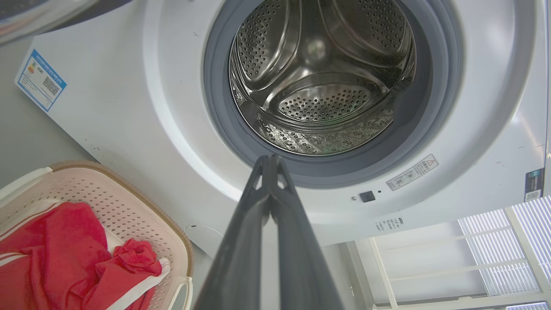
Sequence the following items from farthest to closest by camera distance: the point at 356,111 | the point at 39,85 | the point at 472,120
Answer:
the point at 356,111 > the point at 39,85 > the point at 472,120

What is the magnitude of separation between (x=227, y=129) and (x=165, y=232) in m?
0.241

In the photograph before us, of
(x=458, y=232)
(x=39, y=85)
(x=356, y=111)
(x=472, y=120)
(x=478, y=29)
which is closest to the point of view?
(x=478, y=29)

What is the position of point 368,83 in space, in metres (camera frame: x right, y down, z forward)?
(0.289, -0.203, 0.650)

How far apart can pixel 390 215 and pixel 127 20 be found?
0.503m

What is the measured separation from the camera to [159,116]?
0.346 metres

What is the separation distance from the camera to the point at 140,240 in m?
0.427

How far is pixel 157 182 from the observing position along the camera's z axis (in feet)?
1.454

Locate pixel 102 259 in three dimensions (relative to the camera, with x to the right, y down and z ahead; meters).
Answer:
(-0.308, 0.197, 0.370)

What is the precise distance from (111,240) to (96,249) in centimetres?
5.3

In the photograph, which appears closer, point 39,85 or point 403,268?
point 39,85

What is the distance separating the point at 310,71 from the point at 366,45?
16.6 cm

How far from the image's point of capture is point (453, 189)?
0.328m

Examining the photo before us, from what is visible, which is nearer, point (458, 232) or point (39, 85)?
point (39, 85)

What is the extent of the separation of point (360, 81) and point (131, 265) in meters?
0.716

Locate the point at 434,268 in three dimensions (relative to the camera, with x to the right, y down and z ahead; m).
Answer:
(1.615, 1.198, 2.077)

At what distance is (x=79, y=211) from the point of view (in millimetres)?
379

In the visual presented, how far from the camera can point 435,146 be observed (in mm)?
312

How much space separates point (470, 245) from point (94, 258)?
2.840 m

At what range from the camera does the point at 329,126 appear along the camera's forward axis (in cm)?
75.0

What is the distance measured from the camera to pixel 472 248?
6.439 feet

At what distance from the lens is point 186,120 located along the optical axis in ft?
1.195
